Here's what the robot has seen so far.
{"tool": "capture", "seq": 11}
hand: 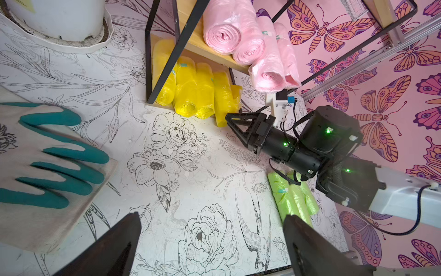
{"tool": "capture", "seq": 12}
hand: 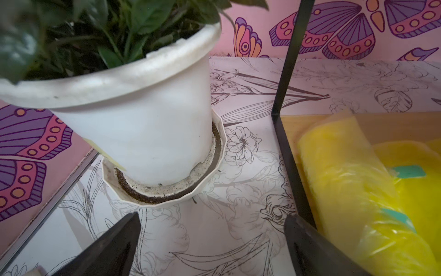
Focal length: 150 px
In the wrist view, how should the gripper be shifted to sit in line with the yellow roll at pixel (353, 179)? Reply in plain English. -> The move is 0.105 m to the right and 0.008 m up.
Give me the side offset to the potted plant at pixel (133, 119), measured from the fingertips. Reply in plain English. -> Around 0.048 m to the left.
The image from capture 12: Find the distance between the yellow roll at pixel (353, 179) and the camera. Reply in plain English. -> About 0.115 m.
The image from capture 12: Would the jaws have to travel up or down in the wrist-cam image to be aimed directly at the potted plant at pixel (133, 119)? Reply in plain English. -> Up, as the camera sees it.
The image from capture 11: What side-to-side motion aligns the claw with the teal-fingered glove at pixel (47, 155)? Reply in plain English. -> Around 0.210 m to the left.
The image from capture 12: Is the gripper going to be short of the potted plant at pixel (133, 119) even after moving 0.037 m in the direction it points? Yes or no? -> No.
